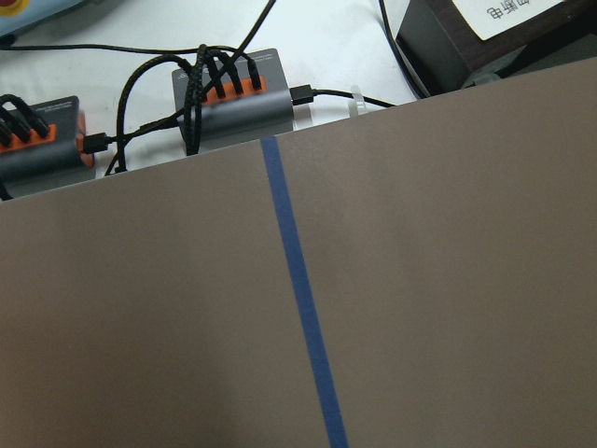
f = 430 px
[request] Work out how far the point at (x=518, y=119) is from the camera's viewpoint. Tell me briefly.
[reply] The camera is 10.8 inches from the point at (x=518, y=119).
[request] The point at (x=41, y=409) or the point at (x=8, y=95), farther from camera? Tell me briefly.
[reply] The point at (x=8, y=95), I'd say.
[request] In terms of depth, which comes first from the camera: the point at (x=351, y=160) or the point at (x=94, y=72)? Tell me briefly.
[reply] The point at (x=351, y=160) is closest.
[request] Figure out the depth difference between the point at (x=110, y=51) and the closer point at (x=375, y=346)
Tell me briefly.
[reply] Looks like 5.8 inches.
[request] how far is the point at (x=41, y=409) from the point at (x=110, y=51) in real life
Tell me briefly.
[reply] About 12.0 inches, straight-line.
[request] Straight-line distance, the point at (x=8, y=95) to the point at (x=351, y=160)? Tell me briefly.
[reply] ~9.7 inches
